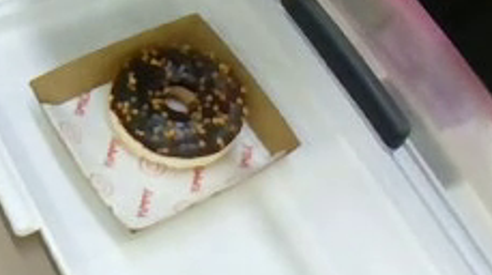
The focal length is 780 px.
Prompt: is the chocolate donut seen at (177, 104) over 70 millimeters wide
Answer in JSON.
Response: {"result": true}

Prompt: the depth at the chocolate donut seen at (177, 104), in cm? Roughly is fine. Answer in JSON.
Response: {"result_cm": 53}

